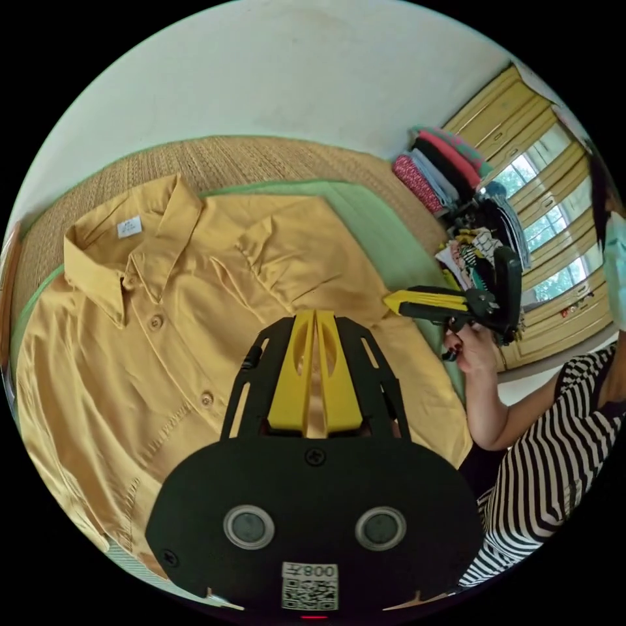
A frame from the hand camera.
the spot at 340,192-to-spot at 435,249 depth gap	122 millimetres
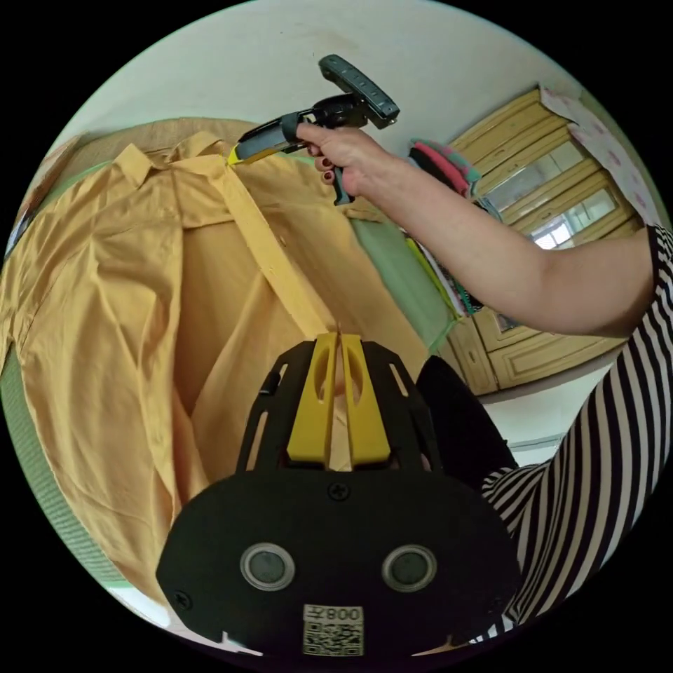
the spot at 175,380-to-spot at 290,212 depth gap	149 millimetres
